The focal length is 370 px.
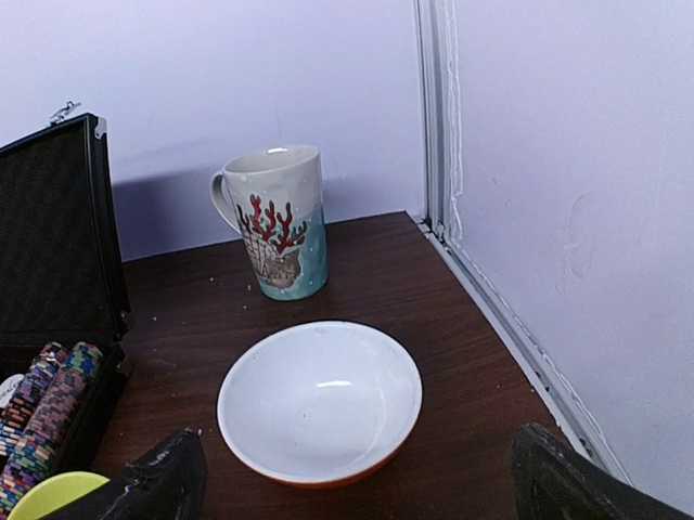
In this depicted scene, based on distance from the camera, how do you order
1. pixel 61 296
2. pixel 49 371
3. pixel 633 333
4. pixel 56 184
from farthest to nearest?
pixel 61 296
pixel 56 184
pixel 49 371
pixel 633 333

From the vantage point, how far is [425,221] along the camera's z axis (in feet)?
1.820

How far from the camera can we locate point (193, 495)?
85mm

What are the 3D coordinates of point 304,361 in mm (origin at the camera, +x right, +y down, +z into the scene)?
(-32, 70, 241)

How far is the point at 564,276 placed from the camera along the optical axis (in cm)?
28.0

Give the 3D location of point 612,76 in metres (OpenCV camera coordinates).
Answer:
(0.169, -0.118, 0.178)

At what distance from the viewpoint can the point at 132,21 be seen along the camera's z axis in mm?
346

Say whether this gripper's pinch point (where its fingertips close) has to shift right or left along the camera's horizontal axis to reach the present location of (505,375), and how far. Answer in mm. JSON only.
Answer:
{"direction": "right", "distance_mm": 115}

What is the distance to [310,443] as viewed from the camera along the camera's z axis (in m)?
0.215

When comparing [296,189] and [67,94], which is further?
[67,94]

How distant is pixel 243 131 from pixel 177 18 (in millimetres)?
180

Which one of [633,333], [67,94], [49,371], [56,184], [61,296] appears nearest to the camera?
[633,333]

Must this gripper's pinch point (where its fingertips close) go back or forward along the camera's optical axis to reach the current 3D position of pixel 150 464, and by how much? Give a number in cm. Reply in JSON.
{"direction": "back", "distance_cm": 2.3}

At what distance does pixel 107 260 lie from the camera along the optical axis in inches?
11.02

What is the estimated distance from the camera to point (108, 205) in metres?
0.284

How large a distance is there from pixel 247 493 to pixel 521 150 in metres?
0.357

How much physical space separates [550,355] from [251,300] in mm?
307

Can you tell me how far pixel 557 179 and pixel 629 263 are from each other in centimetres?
9.7

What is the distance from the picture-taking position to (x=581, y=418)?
250 millimetres

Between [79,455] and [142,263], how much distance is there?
1.092 feet

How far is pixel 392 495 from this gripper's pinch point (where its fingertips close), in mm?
128

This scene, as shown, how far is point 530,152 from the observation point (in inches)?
11.76

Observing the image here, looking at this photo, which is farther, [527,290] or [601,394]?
[527,290]

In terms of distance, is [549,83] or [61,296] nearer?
[549,83]

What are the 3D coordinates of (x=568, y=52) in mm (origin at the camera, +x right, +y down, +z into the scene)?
(160, -152, 211)

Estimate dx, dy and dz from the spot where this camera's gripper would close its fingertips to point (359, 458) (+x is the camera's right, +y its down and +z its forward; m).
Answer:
(0.003, 0.065, 0.105)

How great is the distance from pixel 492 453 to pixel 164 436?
0.762 feet
